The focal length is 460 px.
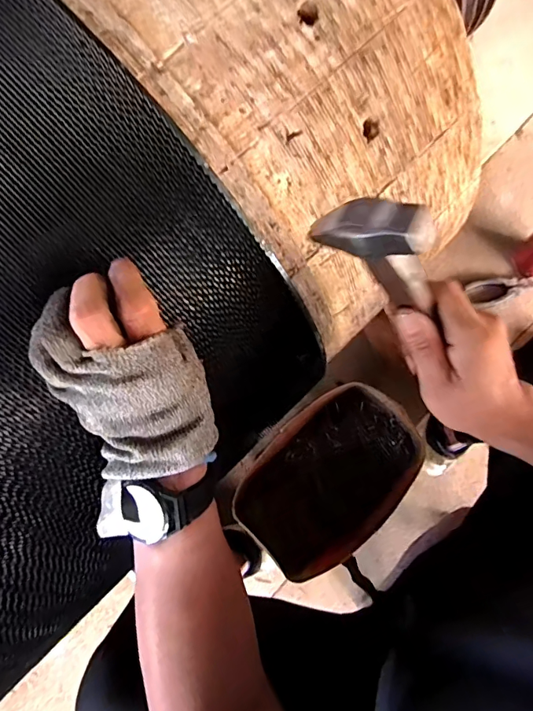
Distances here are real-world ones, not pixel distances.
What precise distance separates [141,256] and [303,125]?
15.6 cm

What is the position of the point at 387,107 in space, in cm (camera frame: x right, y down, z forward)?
(9.7, -19.9, 37.1)

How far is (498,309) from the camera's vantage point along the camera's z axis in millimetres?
950

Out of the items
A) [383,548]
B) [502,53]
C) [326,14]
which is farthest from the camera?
[502,53]

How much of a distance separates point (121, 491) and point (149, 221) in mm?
187

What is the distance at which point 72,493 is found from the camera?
0.359 m

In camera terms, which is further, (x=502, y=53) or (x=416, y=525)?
(x=502, y=53)

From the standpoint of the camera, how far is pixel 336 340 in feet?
1.630

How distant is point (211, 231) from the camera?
33.9 cm

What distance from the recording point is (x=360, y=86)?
1.166 ft

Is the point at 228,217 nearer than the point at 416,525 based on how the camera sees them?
Yes

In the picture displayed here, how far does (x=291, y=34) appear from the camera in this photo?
328 mm

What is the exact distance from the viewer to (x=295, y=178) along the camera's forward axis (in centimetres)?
35.5

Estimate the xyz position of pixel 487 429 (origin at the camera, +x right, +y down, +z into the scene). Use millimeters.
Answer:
(170, 57, 357)

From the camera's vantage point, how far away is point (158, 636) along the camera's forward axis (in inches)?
12.85

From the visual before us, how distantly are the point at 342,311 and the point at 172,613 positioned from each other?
11.77 inches

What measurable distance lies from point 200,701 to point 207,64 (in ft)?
1.419

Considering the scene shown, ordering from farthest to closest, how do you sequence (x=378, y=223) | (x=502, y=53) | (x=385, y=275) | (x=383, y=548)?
(x=502, y=53)
(x=383, y=548)
(x=385, y=275)
(x=378, y=223)

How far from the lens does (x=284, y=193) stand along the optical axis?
0.356m

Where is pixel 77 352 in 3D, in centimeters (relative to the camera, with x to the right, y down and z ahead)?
(-10.5, -0.2, 25.7)

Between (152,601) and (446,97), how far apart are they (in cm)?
46.5

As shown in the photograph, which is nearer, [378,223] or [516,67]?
[378,223]

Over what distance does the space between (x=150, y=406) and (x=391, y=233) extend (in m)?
0.170
